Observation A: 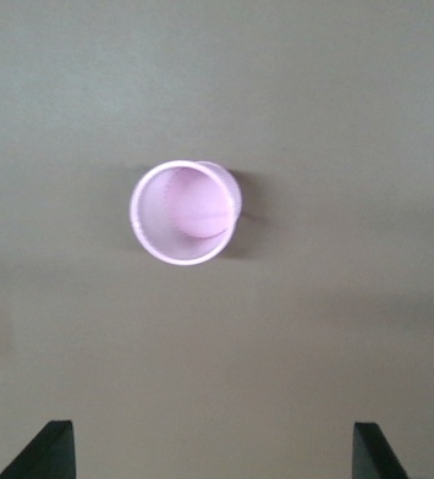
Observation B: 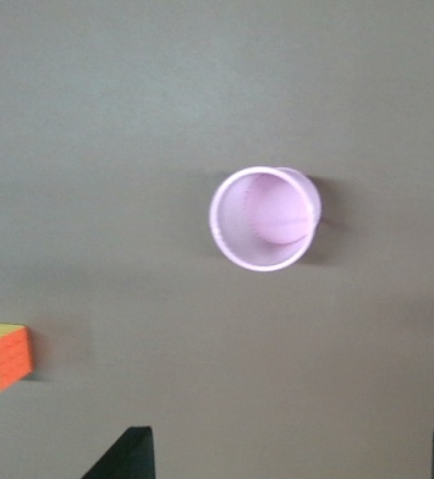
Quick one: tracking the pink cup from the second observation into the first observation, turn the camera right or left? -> Left
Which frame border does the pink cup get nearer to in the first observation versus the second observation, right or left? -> Left
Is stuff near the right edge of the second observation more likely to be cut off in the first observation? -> No
